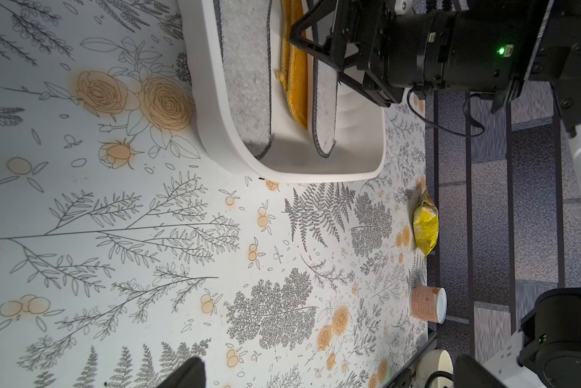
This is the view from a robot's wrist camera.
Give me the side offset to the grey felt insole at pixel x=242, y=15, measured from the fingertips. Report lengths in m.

Left: 0.072 metres

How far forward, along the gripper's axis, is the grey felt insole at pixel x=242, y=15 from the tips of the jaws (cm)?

21.2 centimetres

